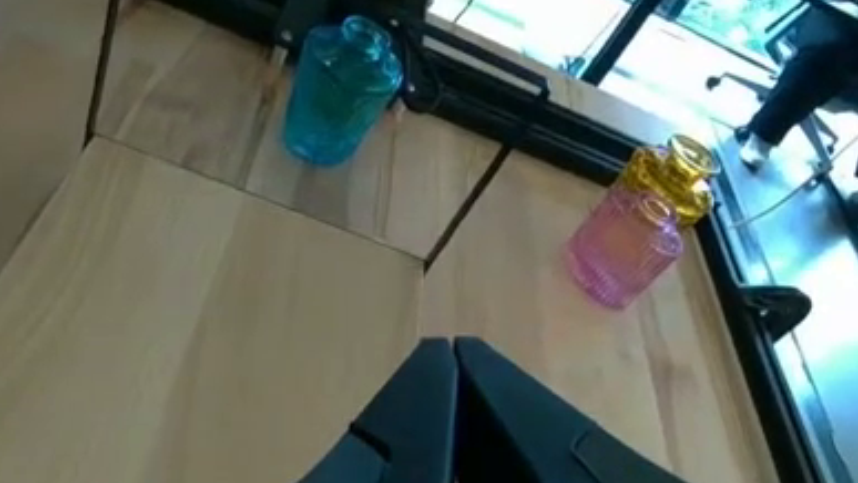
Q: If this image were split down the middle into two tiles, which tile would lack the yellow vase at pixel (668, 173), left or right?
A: Left
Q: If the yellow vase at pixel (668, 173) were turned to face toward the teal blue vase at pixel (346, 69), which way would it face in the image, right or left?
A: Left
